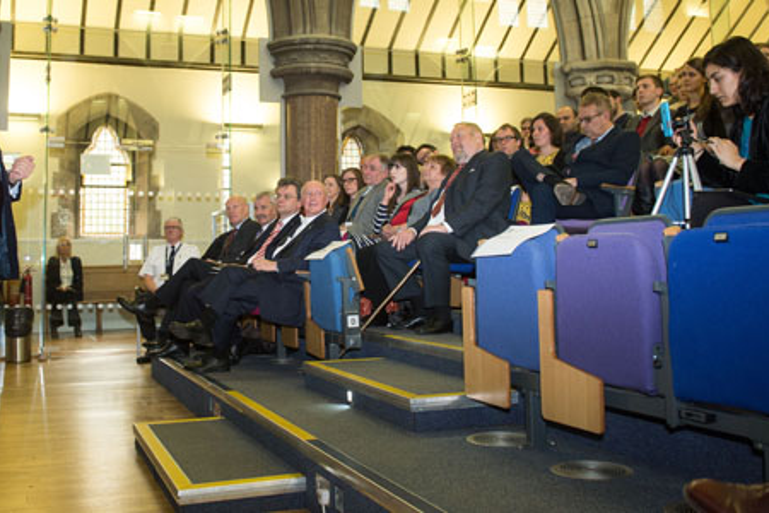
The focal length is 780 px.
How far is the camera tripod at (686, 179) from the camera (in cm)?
254.5
